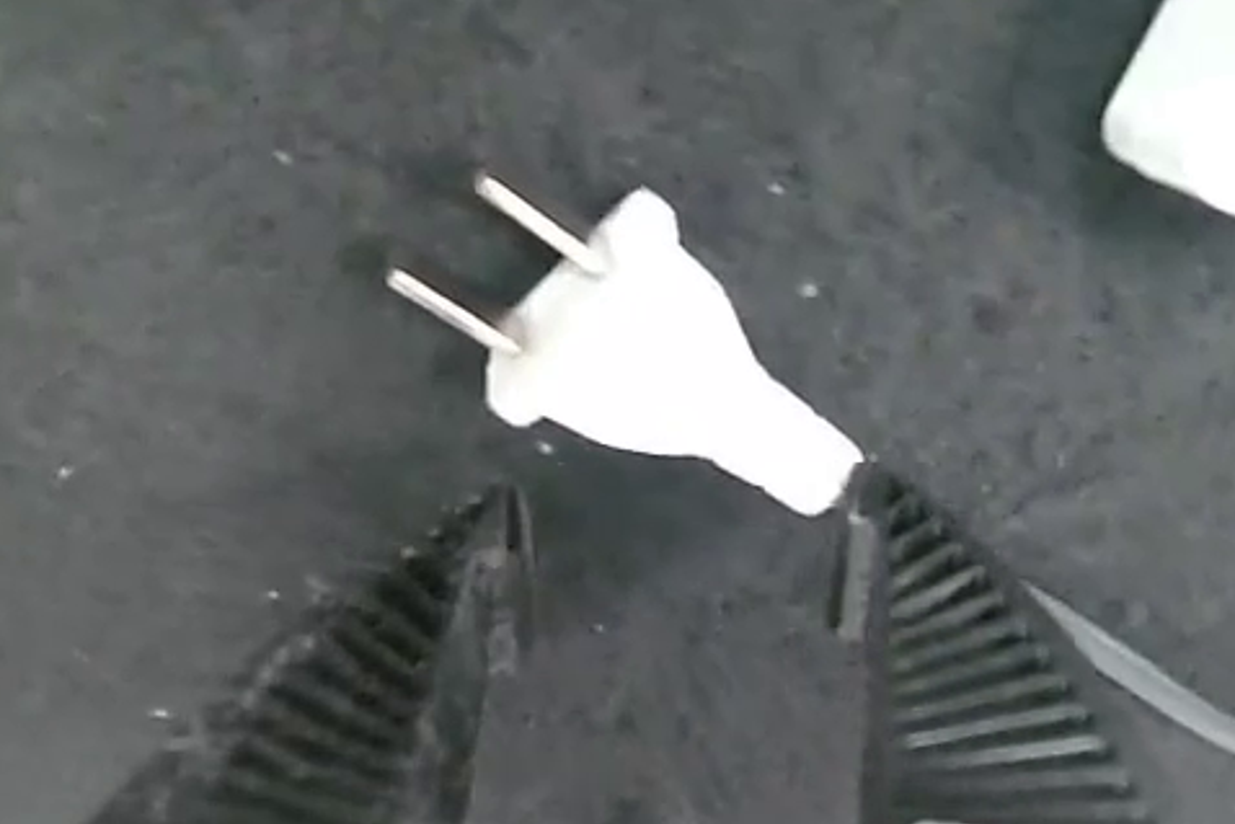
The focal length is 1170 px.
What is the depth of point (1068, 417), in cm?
13.1
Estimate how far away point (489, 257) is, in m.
0.113
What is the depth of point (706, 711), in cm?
14.6
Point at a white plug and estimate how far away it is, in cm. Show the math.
Pixel: (626, 352)
Endpoints: (557, 422), (720, 287)
Span in the image = √((720 - 557)² + (422 - 287)²) = 212 px
Actual span ≈ 2.1 cm
Depth = focal length · actual span / span in the image = 1170 · 2.1 / 212 = 11.6 cm
